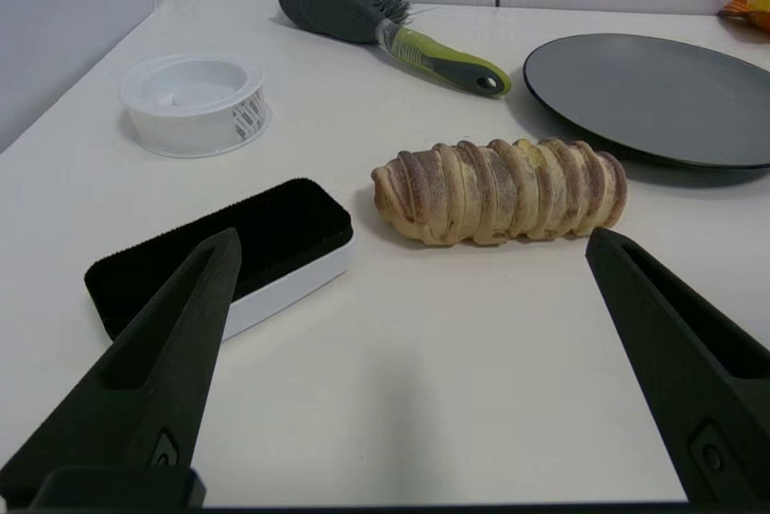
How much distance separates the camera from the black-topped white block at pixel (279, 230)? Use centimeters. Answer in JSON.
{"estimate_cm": 22.7}

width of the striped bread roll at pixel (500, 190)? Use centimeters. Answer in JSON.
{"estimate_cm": 6.1}

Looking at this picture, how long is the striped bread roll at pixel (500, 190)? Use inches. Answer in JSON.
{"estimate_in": 5.7}

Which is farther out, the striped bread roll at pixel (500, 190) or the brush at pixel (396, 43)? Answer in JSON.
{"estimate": "brush"}

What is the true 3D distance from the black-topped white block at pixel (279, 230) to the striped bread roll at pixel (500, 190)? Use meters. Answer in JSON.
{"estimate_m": 0.119}

